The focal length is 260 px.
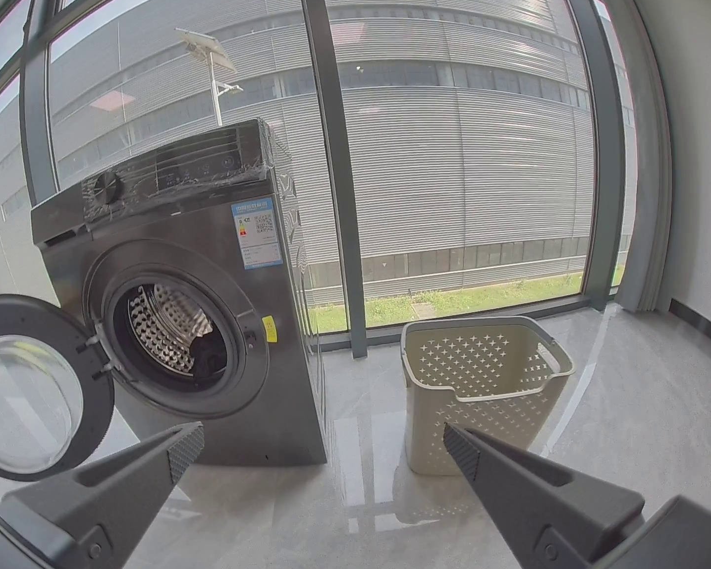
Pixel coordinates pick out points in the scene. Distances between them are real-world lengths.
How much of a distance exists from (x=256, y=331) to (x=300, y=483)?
1.554 feet

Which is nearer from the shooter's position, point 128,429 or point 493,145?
point 128,429

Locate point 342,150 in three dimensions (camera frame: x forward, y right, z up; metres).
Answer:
(0.826, -0.034, 0.454)

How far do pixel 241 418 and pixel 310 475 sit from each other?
27.2cm

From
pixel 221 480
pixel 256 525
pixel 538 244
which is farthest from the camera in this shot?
pixel 538 244

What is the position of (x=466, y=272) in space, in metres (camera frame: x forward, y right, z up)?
(1.191, 0.525, 0.060)

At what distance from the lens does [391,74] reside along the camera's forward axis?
80.8 centimetres

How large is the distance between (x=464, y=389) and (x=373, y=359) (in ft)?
1.42

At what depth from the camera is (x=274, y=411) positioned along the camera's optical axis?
528mm

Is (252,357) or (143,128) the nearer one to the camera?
(252,357)

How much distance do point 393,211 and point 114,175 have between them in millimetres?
909

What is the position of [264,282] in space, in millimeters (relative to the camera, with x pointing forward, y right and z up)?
(420, -154, 4)

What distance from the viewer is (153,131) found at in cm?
79.4

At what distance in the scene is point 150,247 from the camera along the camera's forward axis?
368mm

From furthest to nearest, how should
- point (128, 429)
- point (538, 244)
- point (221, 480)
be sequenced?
point (538, 244)
point (128, 429)
point (221, 480)

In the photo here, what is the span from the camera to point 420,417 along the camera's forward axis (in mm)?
509

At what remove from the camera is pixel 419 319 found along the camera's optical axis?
124.5cm

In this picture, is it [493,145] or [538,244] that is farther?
[538,244]

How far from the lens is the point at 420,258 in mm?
1139

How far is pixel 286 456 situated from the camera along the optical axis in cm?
59.6

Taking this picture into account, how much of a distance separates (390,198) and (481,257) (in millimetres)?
530

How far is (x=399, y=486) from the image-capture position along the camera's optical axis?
56.7 centimetres

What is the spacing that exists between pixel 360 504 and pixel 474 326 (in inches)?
21.77
